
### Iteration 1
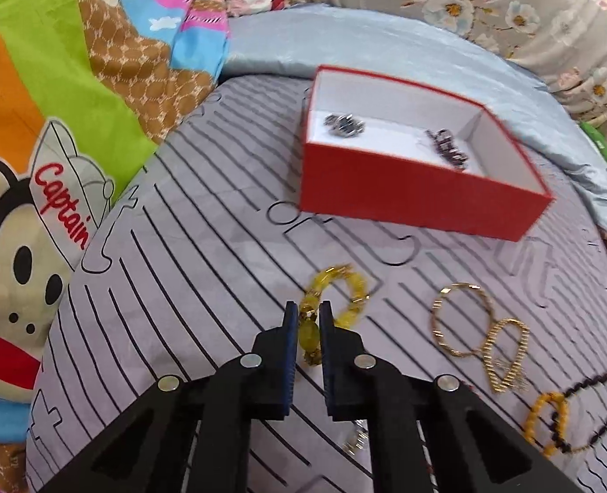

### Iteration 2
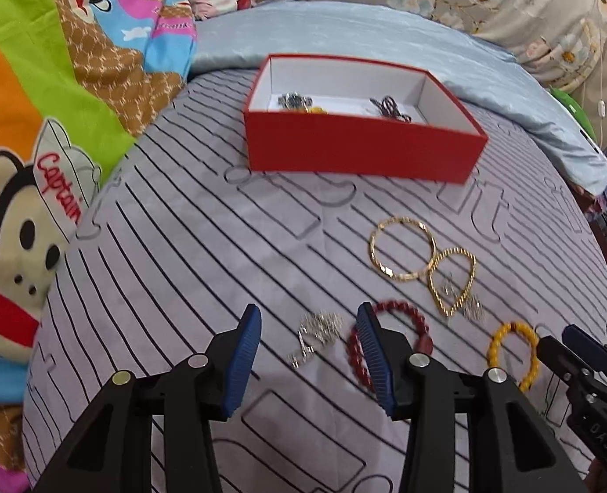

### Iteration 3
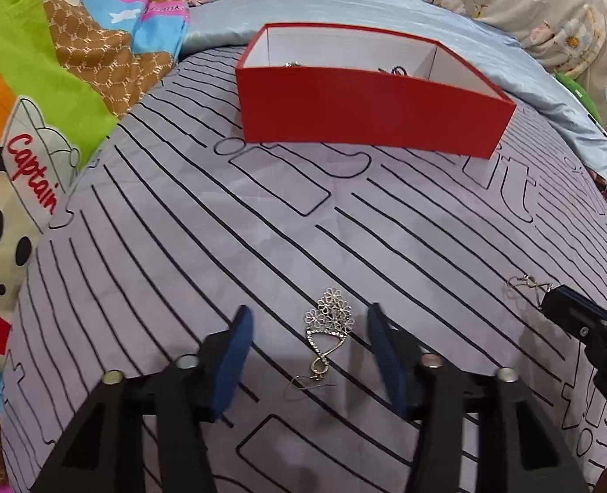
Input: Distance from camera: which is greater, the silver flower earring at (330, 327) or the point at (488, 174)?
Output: point at (488, 174)
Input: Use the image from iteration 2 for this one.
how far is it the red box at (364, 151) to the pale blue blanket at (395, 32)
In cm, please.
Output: 69.6
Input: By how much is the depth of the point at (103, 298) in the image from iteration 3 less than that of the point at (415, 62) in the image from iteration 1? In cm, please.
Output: 28.7
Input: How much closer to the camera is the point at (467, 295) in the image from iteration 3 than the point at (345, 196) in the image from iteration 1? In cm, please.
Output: 5.6
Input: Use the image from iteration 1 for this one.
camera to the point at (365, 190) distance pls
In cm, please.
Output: 18.6
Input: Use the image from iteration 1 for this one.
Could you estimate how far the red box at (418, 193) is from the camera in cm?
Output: 18.1
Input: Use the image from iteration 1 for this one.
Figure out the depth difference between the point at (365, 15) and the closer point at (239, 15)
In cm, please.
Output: 12.5
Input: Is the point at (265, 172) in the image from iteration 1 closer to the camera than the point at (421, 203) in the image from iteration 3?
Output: No.
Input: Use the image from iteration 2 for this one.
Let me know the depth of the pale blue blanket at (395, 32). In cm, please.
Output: 58.4
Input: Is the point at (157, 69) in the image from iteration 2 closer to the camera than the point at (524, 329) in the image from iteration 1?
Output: No.
